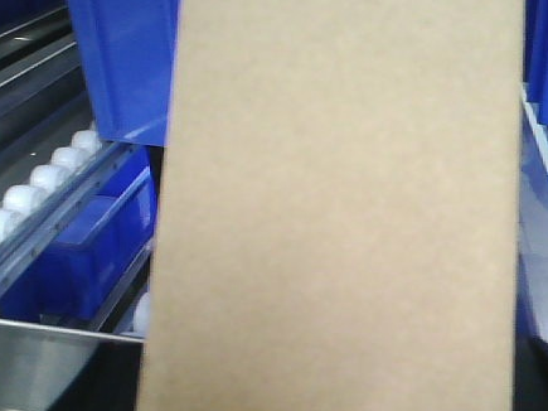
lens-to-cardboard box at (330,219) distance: 8.6 cm.
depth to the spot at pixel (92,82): 55.3 cm.
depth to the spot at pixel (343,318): 8.5 cm.
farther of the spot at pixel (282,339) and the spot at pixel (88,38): The spot at pixel (88,38).
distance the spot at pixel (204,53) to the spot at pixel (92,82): 49.0 cm.
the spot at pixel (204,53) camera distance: 9.3 cm.
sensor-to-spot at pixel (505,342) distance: 8.4 cm.
